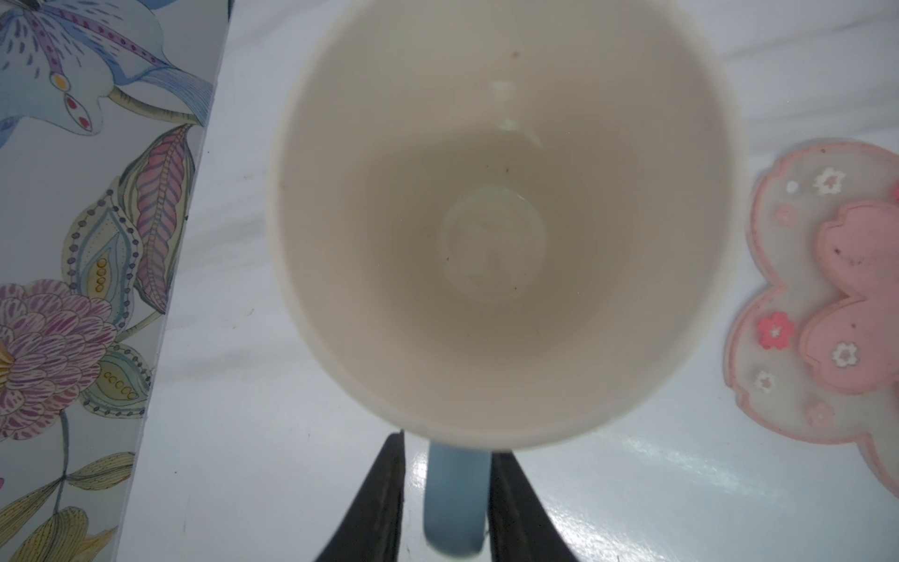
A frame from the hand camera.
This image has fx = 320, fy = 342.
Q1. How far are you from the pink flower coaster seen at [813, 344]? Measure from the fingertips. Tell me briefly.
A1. 6.5 inches in a straight line.

